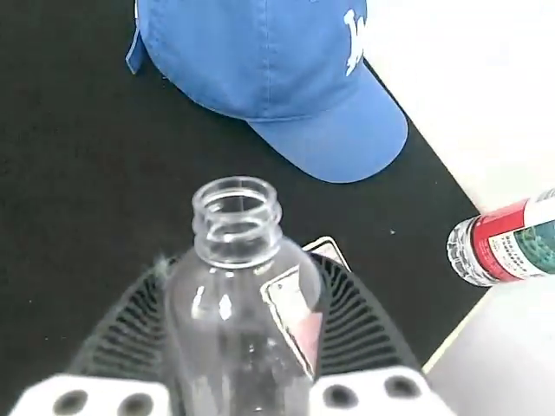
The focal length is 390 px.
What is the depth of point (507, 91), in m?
0.339
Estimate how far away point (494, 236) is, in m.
0.304
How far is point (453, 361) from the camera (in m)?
0.334
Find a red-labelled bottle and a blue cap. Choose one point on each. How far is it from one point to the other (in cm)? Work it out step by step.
Red-labelled bottle: pixel (503, 238), depth: about 29.4 cm
Blue cap: pixel (261, 68), depth: about 27.4 cm
Difference across the image: about 21.6 cm
Depth difference = 29.4 - 27.4 = 2.0 cm
Distance = sqrt(difference across the image^2 + depth difference^2) = sqrt(21.6^2 + 2.0^2) = 21.7 cm
